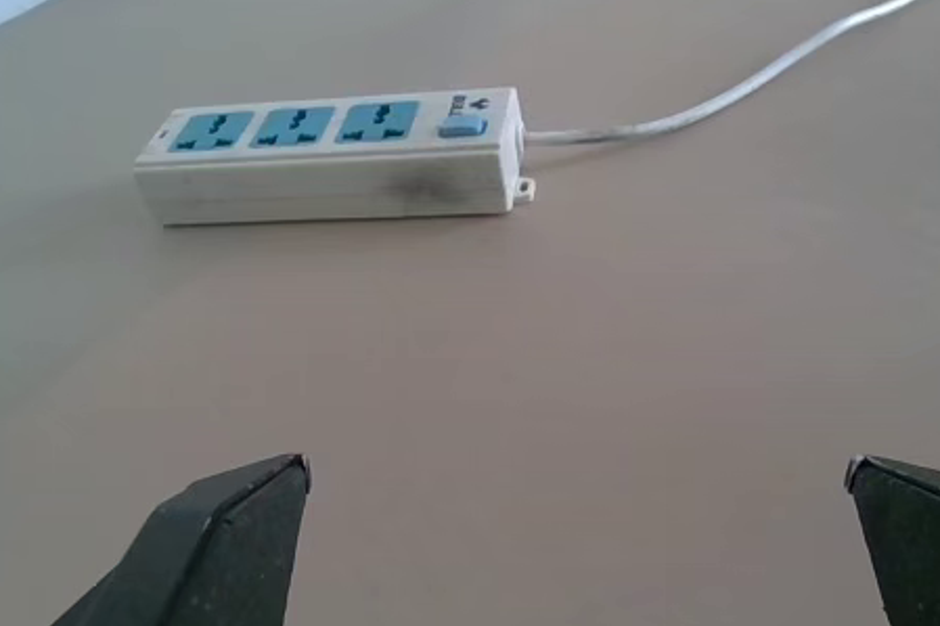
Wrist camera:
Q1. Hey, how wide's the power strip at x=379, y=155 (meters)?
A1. I'd estimate 0.06 meters.

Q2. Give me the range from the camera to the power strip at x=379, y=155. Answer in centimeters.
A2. I'd estimate 36 centimeters.

